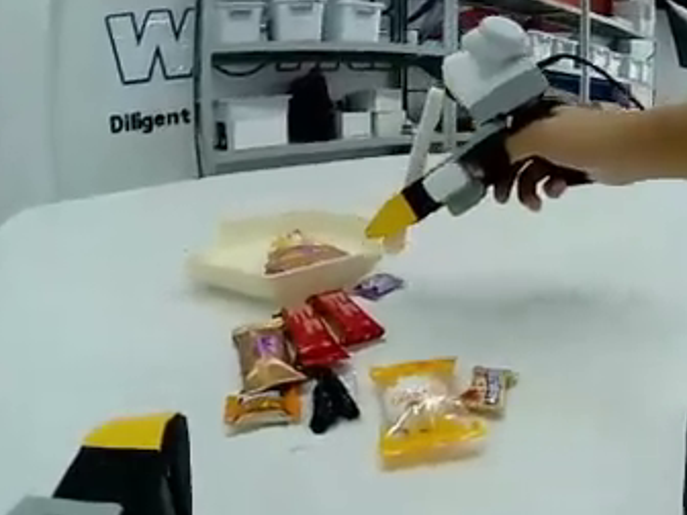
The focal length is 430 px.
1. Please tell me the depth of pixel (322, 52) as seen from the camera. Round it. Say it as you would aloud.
ninety-three inches
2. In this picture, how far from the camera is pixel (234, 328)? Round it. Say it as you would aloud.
fourteen inches
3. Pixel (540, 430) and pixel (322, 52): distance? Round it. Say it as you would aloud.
one hundred inches
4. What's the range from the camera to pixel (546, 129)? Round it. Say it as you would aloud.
eleven inches
